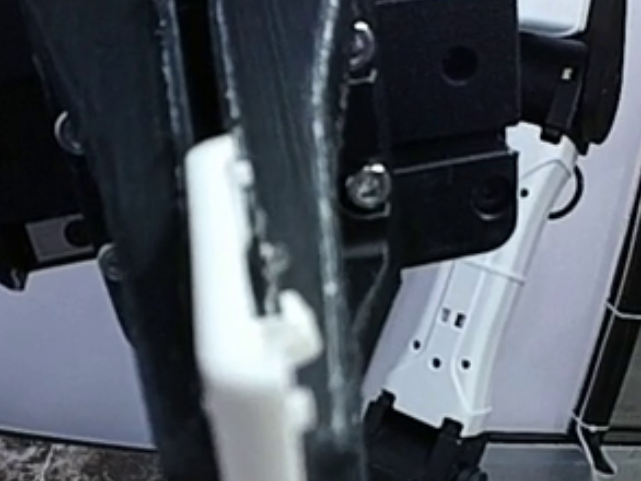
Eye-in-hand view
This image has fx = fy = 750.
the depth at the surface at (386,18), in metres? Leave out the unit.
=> 0.120
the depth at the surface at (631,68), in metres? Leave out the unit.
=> 0.641
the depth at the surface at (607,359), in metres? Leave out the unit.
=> 0.716
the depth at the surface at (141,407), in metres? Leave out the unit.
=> 0.694
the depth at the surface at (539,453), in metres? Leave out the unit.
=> 0.717
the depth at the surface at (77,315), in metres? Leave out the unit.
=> 0.661
